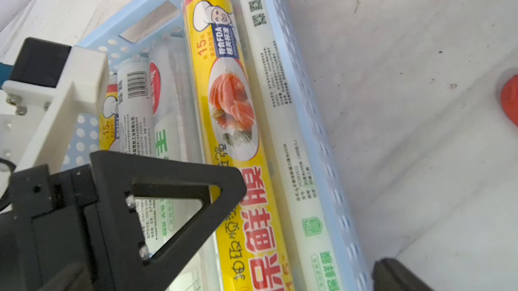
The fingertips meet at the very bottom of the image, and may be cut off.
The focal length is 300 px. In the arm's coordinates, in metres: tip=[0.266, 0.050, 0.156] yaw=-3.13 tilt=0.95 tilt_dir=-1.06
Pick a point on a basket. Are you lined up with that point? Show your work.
Basket: pixel (147, 19)
Spot straight below the gripper: (324, 251)
Offset right in the picture ≈ -0.154 m
Offset up in the picture ≈ 0.193 m
Picture right, in the arm's axes = (cos(yaw), sin(yaw)) = (cos(-3.13), sin(-3.13)) = (-1.000, -0.012)
Picture up, in the arm's axes = (-sin(yaw), cos(yaw)) = (0.012, -1.000)
Move = offset right · picture right + offset up · picture up = -0.154 · (-1.000, -0.012) + 0.193 · (0.012, -1.000) = (0.156, -0.191) m
Target = tip + move = (0.266, 0.050) + (0.156, -0.191) = (0.422, -0.141) m
Distance to move = √(0.156² + (-0.191)²) = 0.247 m
Lined up (within 0.02 m)? 0.247 ≥ 0.02, so no
